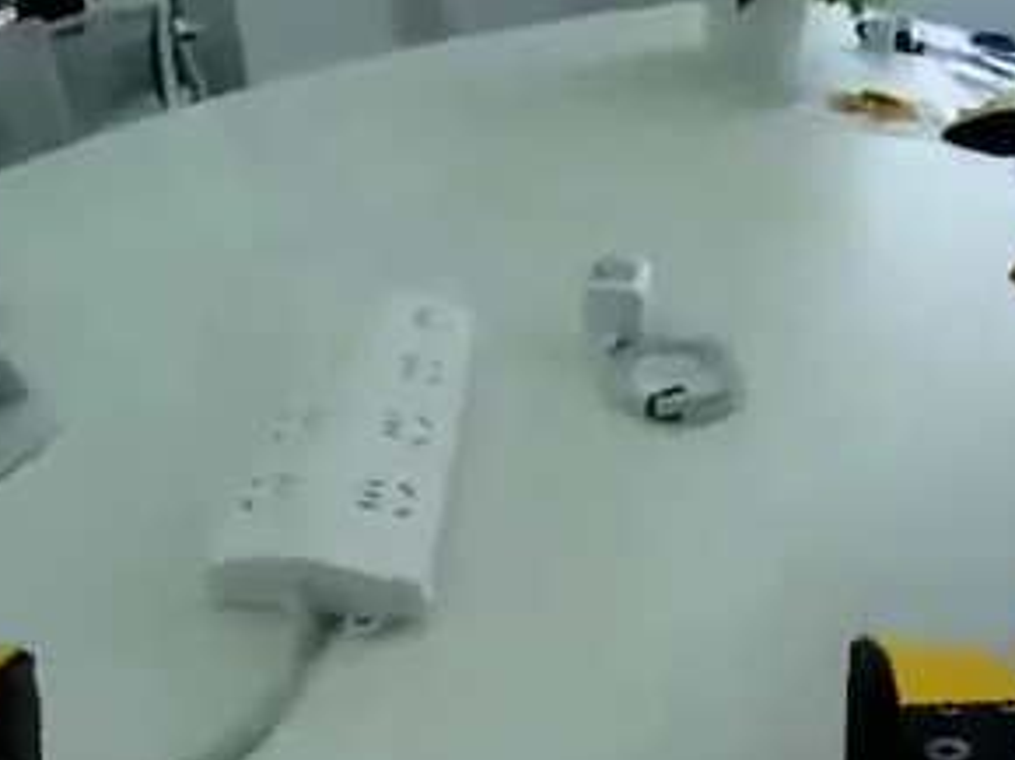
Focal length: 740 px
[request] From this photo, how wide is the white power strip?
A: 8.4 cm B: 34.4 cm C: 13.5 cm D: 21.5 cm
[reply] A
